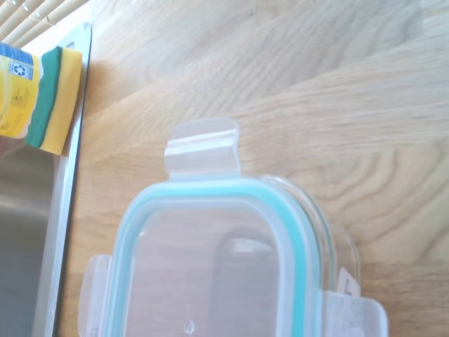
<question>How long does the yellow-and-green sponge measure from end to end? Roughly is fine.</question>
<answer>4 inches</answer>
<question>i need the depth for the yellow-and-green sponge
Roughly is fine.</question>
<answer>16 inches</answer>
